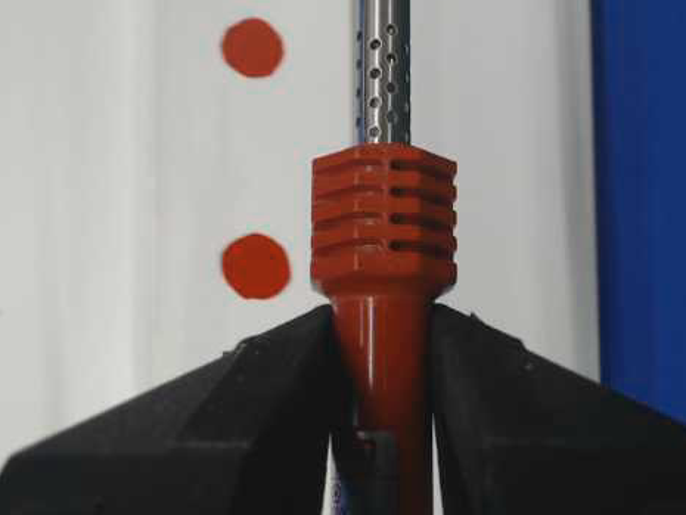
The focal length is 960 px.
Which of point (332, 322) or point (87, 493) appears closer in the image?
point (87, 493)

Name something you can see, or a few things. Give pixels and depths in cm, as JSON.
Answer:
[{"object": "orange-red ribbed collar", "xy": [381, 225], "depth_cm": 14.8}]

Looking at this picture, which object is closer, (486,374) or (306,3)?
(486,374)

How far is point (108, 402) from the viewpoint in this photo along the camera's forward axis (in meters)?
0.273

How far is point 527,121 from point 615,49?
42 millimetres

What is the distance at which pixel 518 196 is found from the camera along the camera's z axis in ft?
0.997

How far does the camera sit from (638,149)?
0.316 metres

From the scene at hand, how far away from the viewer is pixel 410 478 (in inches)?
5.73

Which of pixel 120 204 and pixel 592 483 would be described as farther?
pixel 120 204

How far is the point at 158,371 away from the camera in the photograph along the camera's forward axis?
0.275 meters

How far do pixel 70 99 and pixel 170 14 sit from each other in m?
0.038

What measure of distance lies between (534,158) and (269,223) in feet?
0.292

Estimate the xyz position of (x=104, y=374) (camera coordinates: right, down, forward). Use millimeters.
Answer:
(-68, 33, 274)

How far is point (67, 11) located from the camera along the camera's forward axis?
282 millimetres

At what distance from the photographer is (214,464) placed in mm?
79

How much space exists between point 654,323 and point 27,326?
0.195m

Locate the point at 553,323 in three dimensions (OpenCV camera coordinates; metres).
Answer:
(0.067, 0.021, 0.302)

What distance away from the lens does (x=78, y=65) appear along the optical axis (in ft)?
0.921
